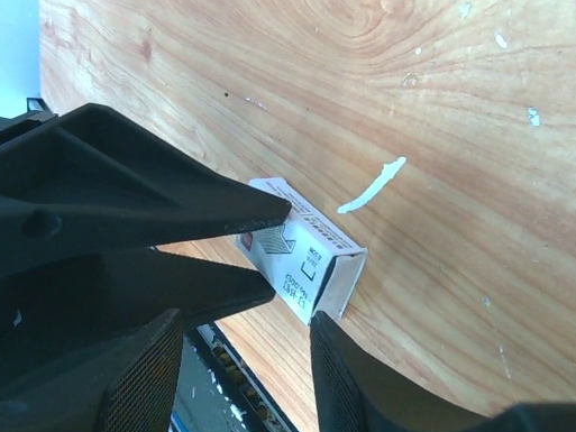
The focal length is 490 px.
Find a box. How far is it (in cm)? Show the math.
Pixel: (307, 258)
Endpoints: (268, 280), (324, 215)
Span in pixels = sqrt((324 - 268)**2 + (280 - 215)**2) = 86 px
Real span ~ 3.1 cm
Distance from the camera = focal length * real span / span in pixels = 490 * 3.1 / 86 = 17.7 cm
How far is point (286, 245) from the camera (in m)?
0.17
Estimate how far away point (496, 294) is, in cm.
12.5
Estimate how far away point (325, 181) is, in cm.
17.6
